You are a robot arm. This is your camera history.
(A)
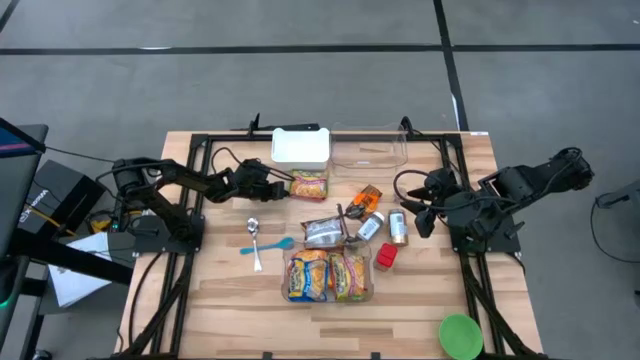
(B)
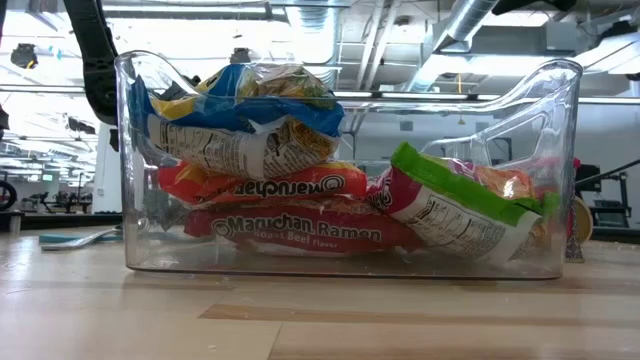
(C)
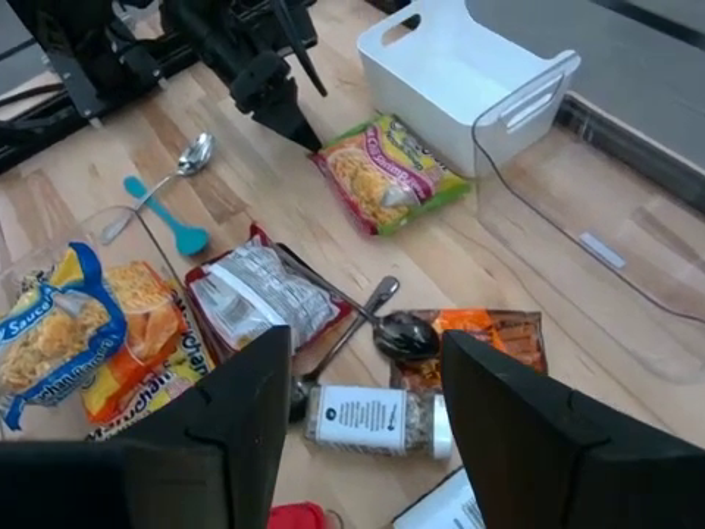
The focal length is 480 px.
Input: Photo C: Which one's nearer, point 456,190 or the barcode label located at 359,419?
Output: The barcode label located at 359,419.
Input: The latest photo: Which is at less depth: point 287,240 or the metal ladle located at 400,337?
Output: The metal ladle located at 400,337.
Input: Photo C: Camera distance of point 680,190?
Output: 45.5 centimeters.
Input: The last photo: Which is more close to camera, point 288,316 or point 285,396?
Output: Point 285,396.
